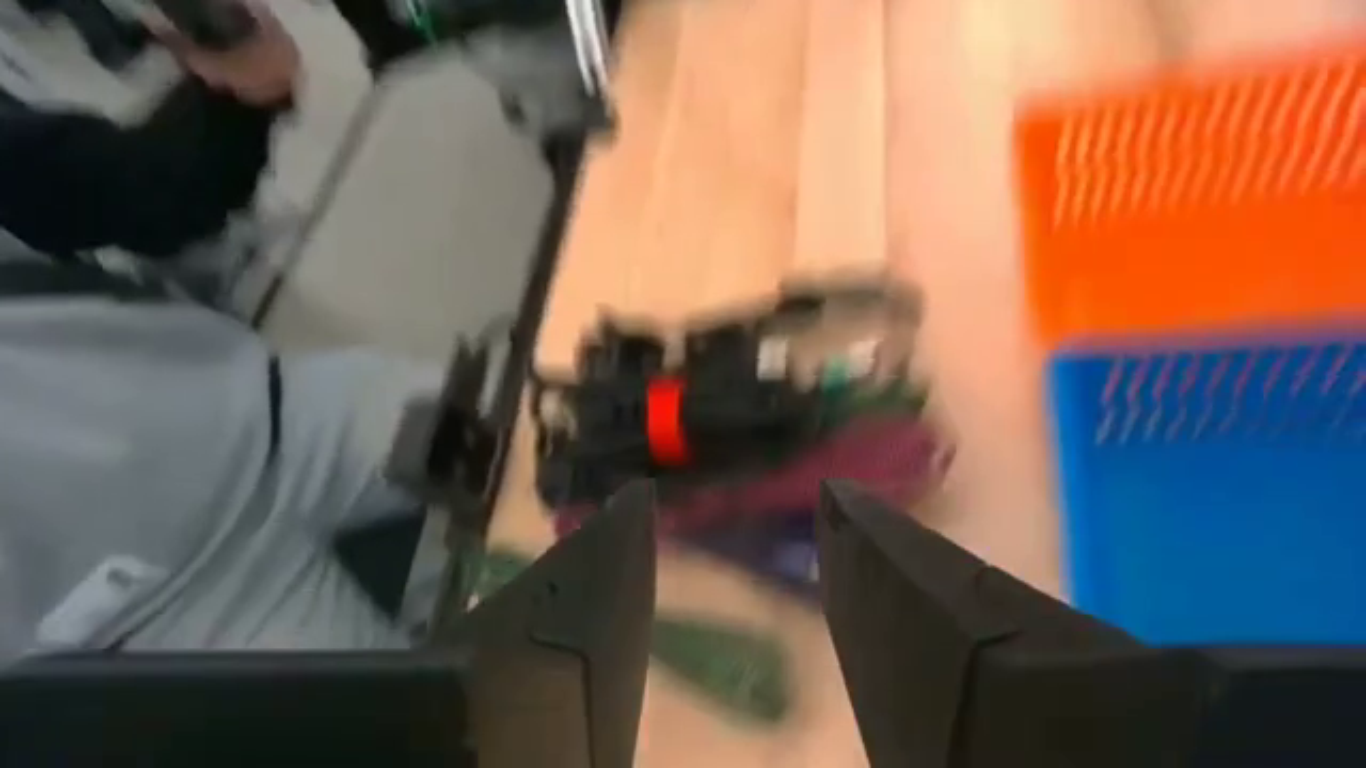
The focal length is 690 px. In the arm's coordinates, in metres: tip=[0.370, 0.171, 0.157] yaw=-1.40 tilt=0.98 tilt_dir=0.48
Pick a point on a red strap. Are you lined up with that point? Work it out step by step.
Red strap: pixel (666, 436)
Going straight down, the gripper lands at: (909, 673)
Error right in the image ~ -0.069 m
Error up in the image ~ 0.083 m
Image right, in the arm's axes = (cos(yaw), sin(yaw)) = (cos(-1.40), sin(-1.40)) = (0.170, -0.985)
Image up, in the arm's axes = (-sin(yaw), cos(yaw)) = (0.985, 0.170)
Move = error right * image right + error up * image up = -0.069 * (0.170, -0.985) + 0.083 * (0.985, 0.170) = (0.070, 0.082) m
Target = tip + move = (0.370, 0.171) + (0.070, 0.082) = (0.440, 0.253) m
Length of the move = sqrt(0.070**2 + 0.082**2) = 0.108 m
Lined up (within 0.02 m)? 0.108 >= 0.02, so no
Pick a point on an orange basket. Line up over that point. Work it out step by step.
Orange basket: pixel (1192, 173)
Going straight down, the gripper lands at: (909, 673)
Error right in the image ~ 0.142 m
Error up in the image ~ 0.176 m
Image right, in the arm's axes = (cos(yaw), sin(yaw)) = (cos(-1.40), sin(-1.40)) = (0.170, -0.985)
Image up, in the arm's axes = (-sin(yaw), cos(yaw)) = (0.985, 0.170)
Move = error right * image right + error up * image up = 0.142 * (0.170, -0.985) + 0.176 * (0.985, 0.170) = (0.197, -0.110) m
Target = tip + move = (0.370, 0.171) + (0.197, -0.110) = (0.567, 0.061) m
Length of the move = sqrt(0.197**2 + (-0.110)**2) = 0.226 m
Lined up to begin with (within 0.02 m)? 0.226 >= 0.02, so no
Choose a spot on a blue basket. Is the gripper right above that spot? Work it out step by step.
Blue basket: pixel (1211, 429)
Going straight down, the gripper lands at: (909, 673)
Error right in the image ~ 0.112 m
Error up in the image ~ 0.069 m
Image right, in the arm's axes = (cos(yaw), sin(yaw)) = (cos(-1.40), sin(-1.40)) = (0.170, -0.985)
Image up, in the arm's axes = (-sin(yaw), cos(yaw)) = (0.985, 0.170)
Move = error right * image right + error up * image up = 0.112 * (0.170, -0.985) + 0.069 * (0.985, 0.170) = (0.087, -0.099) m
Target = tip + move = (0.370, 0.171) + (0.087, -0.099) = (0.457, 0.072) m
Length of the move = sqrt(0.087**2 + (-0.099)**2) = 0.132 m
Lined up (within 0.02 m)? 0.132 >= 0.02, so no
